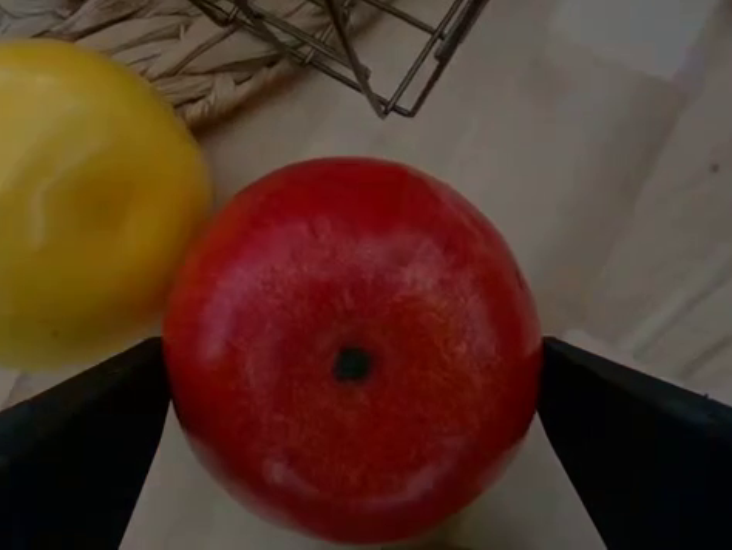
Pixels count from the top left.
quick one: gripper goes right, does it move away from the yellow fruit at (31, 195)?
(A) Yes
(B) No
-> (A) Yes
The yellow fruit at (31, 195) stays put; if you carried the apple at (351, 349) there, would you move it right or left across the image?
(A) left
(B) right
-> (A) left
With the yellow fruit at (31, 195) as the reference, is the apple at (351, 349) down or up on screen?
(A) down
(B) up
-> (A) down
